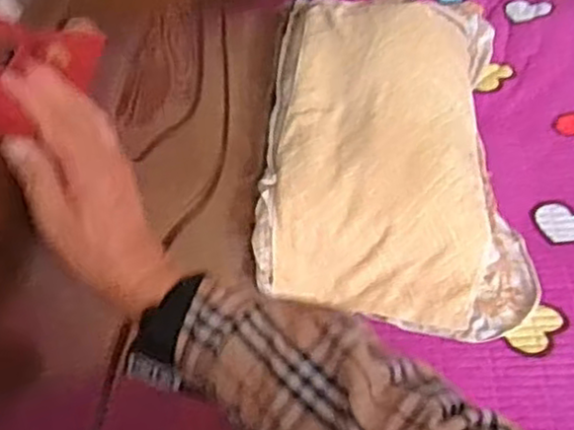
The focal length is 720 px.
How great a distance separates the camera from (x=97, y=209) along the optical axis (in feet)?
1.458

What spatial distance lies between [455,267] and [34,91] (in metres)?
0.701

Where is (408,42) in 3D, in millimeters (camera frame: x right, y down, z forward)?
(200, -282, 1165)

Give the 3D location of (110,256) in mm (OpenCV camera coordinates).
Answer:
(-105, 25, 440)

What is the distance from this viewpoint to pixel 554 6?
140.6cm

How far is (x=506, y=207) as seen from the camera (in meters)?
1.117

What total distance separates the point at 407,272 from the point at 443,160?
17.6 cm

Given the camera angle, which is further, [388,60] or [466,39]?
[466,39]

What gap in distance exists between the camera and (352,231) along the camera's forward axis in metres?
1.012

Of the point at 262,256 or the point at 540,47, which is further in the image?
the point at 540,47

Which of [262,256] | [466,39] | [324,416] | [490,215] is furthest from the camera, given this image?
[466,39]

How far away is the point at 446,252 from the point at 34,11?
66.9 centimetres

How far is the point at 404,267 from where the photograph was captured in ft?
3.320

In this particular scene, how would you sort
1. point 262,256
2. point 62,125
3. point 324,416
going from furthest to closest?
point 262,256 → point 62,125 → point 324,416

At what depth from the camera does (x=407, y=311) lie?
1.006m

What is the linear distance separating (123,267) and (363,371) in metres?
0.157

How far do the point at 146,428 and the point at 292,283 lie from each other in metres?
0.300

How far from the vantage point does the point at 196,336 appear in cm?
42.9

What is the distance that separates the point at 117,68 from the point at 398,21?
690 mm

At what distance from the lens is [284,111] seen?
111.1 cm

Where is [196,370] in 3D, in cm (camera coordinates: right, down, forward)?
(-5.3, 9.1, 43.1)

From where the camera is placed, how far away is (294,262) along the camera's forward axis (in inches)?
39.56

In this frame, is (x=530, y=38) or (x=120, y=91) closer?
(x=120, y=91)
